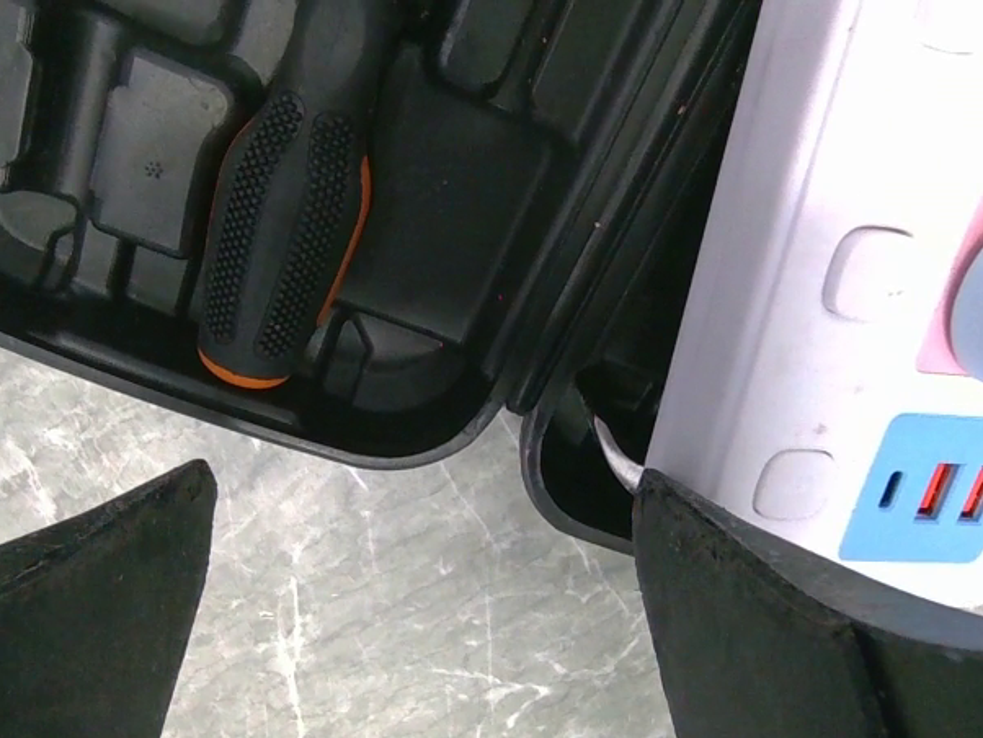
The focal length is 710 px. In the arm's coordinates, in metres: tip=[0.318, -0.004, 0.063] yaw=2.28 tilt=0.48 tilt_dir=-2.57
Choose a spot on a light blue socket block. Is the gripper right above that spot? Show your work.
Light blue socket block: pixel (928, 440)
Going straight down, the gripper lands at: (418, 400)
Error right in the picture: about 0.096 m
Error up in the picture: about 0.015 m (measured in the arm's xy plane; from this camera angle, the point appears below the landing spot)
Picture right, in the arm's axes = (cos(yaw), sin(yaw)) = (cos(2.28), sin(2.28)) = (-0.651, 0.759)
Picture up, in the arm's axes = (-sin(yaw), cos(yaw)) = (-0.759, -0.651)
Move = error right * picture right + error up * picture up = 0.096 * (-0.651, 0.759) + 0.015 * (-0.759, -0.651) = (-0.074, 0.063) m
New position = tip + move = (0.318, -0.004) + (-0.074, 0.063) = (0.244, 0.059) m
Length of the move = sqrt((-0.074)^2 + 0.063^2) = 0.097 m
Lined up (within 0.02 m)? 0.097 >= 0.02, so no
